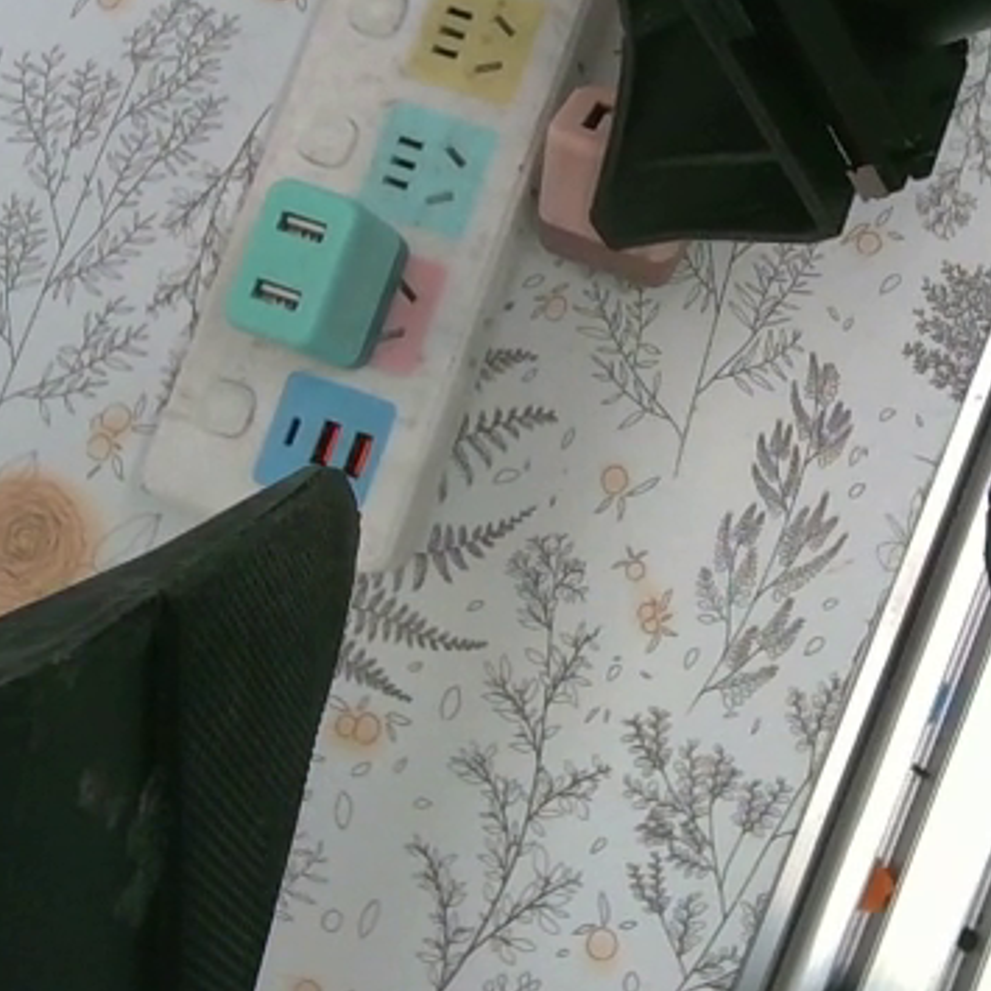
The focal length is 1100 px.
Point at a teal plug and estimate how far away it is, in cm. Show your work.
Location: (316, 283)
Endpoints: (290, 346), (348, 198)
Apparent span = sqrt((348 - 290)**2 + (346 - 198)**2) = 159 px
Real span ~ 3.9 cm
Depth = focal length * real span / apparent span = 1100 * 3.9 / 159 = 27.0 cm
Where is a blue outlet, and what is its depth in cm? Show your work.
Location: (336, 425)
Endpoints: (272, 424), (377, 461)
Apparent span = sqrt((377 - 272)**2 + (461 - 424)**2) = 111 px
Real span ~ 3.2 cm
Depth = focal length * real span / apparent span = 1100 * 3.2 / 111 = 31.7 cm
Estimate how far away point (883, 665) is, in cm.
32.6
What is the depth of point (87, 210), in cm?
35.5
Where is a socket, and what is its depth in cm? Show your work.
Location: (478, 32)
Endpoints: (422, 20), (528, 55)
Apparent span = sqrt((528 - 422)**2 + (55 - 20)**2) = 112 px
Real span ~ 3.4 cm
Depth = focal length * real span / apparent span = 1100 * 3.4 / 112 = 33.4 cm
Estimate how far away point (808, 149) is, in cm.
23.6
